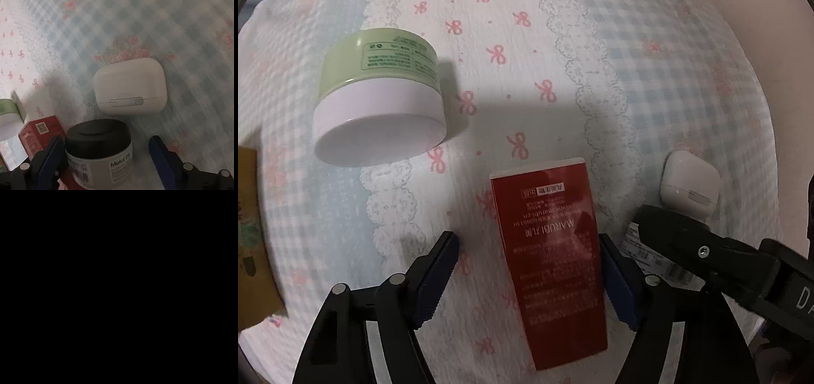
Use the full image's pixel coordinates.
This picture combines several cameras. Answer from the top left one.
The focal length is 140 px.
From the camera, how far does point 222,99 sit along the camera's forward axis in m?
0.087

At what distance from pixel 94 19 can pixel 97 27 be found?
0.034 ft

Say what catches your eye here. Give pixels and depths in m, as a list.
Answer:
- white case (130, 86): 0.102 m
- black-lidded jar (100, 153): 0.089 m

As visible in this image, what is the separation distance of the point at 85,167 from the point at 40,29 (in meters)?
0.171

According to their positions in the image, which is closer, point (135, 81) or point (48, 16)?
point (135, 81)

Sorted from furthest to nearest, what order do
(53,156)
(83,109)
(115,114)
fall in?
1. (83,109)
2. (115,114)
3. (53,156)

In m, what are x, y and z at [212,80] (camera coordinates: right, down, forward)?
(0.073, -0.011, 0.090)

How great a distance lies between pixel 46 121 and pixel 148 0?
0.518 ft

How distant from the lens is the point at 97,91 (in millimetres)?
114

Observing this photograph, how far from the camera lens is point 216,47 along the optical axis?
85 mm

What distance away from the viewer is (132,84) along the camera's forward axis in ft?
0.332

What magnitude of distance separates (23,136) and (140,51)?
0.149 meters

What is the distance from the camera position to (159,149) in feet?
0.304

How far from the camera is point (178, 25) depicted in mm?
95

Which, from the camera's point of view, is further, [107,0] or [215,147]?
[107,0]

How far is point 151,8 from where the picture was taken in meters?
0.101

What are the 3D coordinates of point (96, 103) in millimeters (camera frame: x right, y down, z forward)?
(-19, 8, 132)

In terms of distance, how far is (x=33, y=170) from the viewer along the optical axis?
6.5 centimetres
